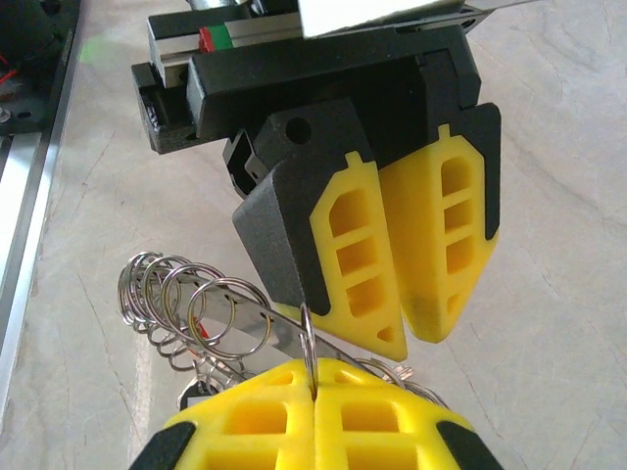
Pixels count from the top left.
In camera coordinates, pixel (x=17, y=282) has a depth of 249 millimetres.
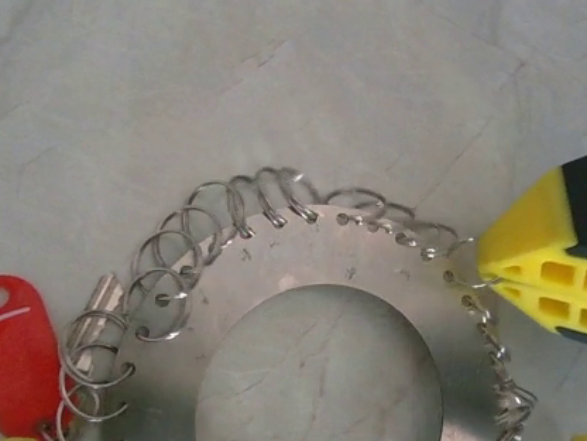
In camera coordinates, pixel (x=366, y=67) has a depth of 224 millimetres.
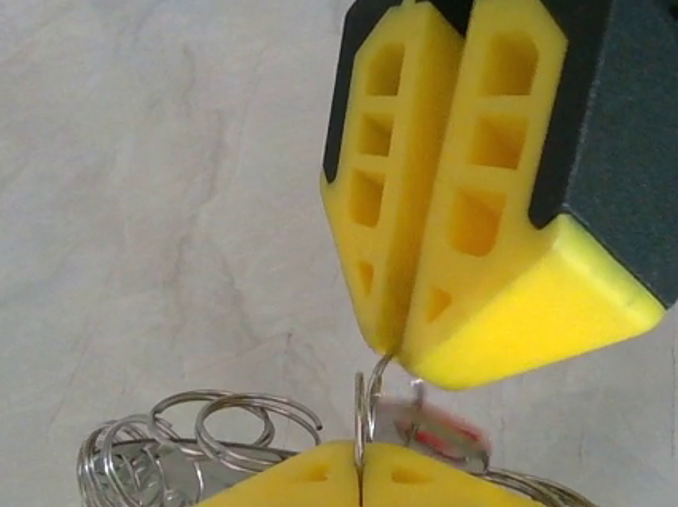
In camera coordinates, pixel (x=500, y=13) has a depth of 92 millimetres.
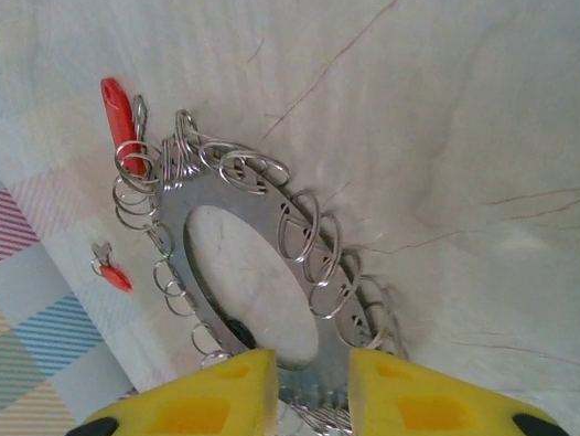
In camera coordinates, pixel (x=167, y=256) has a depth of 244 millimetres.
